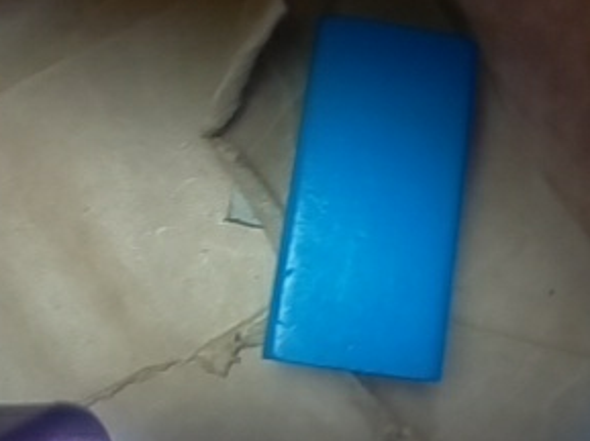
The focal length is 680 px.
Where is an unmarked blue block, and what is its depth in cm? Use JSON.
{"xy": [374, 199], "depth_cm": 11.6}
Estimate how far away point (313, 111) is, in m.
0.119
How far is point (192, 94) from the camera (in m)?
0.134
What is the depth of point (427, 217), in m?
0.116
